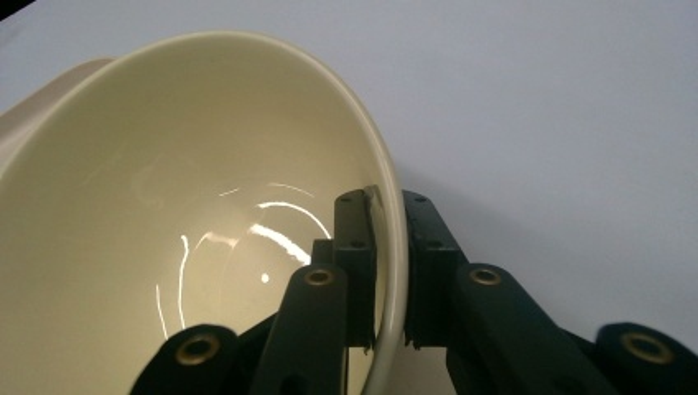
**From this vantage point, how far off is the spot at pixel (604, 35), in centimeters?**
The spot at pixel (604, 35) sits about 18.3 cm away.

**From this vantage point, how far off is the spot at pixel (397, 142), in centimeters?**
The spot at pixel (397, 142) sits about 17.5 cm away.

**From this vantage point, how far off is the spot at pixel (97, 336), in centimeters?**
The spot at pixel (97, 336) sits about 14.4 cm away.

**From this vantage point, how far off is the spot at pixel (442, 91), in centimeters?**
The spot at pixel (442, 91) sits about 18.6 cm away.

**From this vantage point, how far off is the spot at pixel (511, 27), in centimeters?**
The spot at pixel (511, 27) sits about 20.0 cm away.

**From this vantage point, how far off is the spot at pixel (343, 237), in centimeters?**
The spot at pixel (343, 237) sits about 7.9 cm away.

